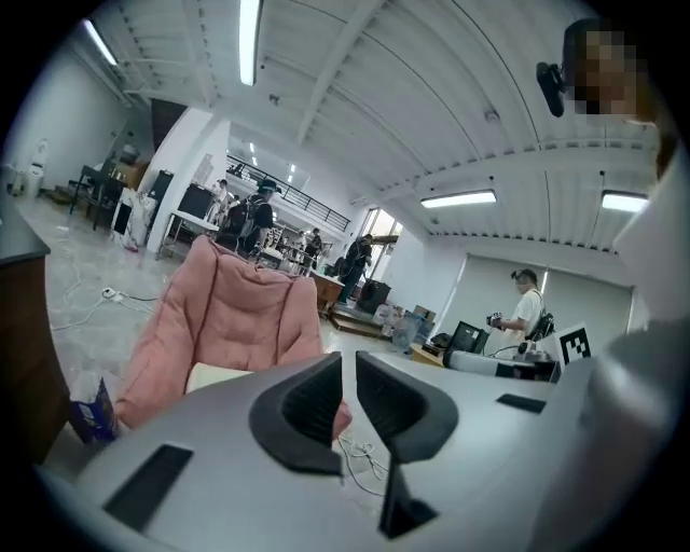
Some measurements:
Of the surface at (222, 286) and the backpack near (220, 375), nearest the camera position is the backpack near (220, 375).
The distance from the backpack near (220, 375) to the surface at (248, 174) is 5.32 m.
The depth at the surface at (302, 132) is 1.99 m.
The surface at (302, 132) and the surface at (477, 264) are 4.17 m apart.
Relative to the camera, the surface at (445, 219) sits at a depth of 3.00 m.
The distance from the camera to the surface at (294, 177) is 4.39 m.
The range offset of the surface at (477, 264) beyond the surface at (243, 341) is 2.37 m.
The surface at (248, 174) has a depth from the camera of 3.85 m.
